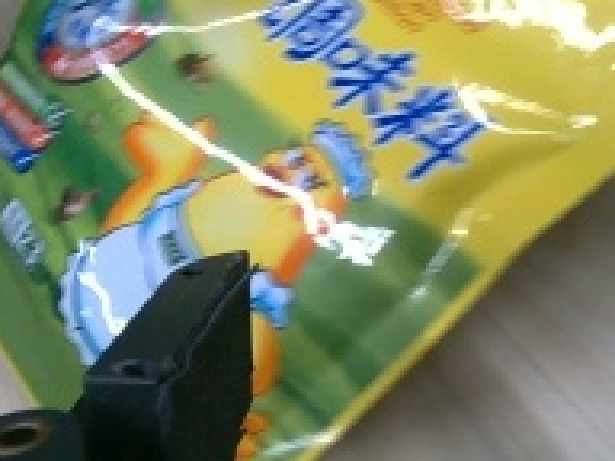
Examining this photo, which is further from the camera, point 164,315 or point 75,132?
point 75,132

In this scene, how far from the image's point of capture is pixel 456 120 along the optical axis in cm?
13.8

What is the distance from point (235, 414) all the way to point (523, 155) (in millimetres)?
76

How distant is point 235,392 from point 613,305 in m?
0.109

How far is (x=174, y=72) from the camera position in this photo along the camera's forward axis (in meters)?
0.169

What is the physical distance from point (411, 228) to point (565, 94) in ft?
0.130

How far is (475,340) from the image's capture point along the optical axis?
0.549ft

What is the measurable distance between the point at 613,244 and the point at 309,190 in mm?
81

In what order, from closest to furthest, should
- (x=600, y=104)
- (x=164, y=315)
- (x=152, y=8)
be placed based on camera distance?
(x=164, y=315) → (x=600, y=104) → (x=152, y=8)

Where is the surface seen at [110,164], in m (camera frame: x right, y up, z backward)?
(-0.048, 0.016, -0.176)

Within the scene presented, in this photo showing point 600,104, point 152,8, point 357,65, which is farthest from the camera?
point 152,8

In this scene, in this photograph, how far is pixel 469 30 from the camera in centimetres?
14.1

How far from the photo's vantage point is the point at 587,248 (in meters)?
0.172

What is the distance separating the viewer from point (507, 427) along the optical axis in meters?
0.154

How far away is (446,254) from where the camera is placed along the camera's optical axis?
13.6 cm

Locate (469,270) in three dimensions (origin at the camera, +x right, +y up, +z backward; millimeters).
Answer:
(32, -8, -134)

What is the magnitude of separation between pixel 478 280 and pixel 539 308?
0.043 metres

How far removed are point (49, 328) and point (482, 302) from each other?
0.363 ft

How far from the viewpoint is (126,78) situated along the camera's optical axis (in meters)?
0.176

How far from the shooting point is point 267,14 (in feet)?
0.527

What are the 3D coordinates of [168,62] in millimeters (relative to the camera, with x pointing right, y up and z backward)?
(-32, 40, -170)

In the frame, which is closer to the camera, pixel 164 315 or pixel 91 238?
pixel 164 315
